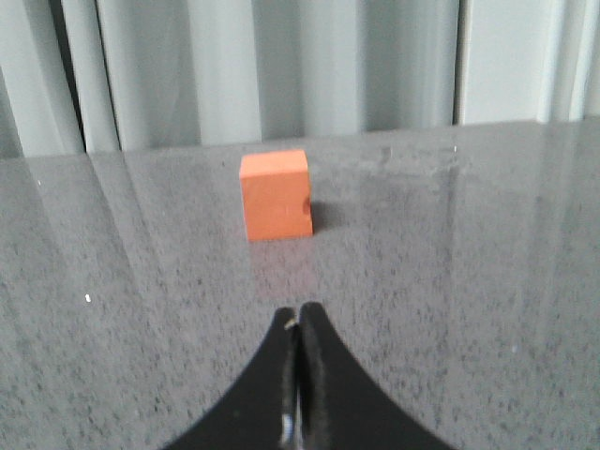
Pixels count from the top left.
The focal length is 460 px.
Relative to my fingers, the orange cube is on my left.
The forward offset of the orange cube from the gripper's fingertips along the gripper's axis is 11 inches.
